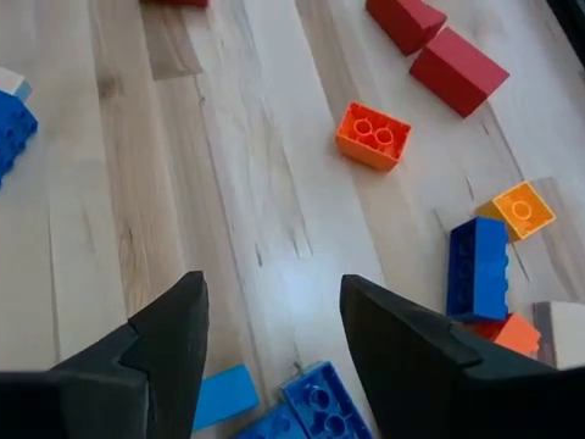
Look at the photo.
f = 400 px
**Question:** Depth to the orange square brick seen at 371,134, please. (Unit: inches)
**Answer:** Approximately 11.2 in.

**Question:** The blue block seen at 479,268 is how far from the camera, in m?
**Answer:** Approximately 0.246 m.

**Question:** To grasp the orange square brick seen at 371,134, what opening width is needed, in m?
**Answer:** Approximately 0.048 m.

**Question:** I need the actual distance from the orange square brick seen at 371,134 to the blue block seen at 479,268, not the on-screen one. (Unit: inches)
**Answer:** Approximately 4.5 in.

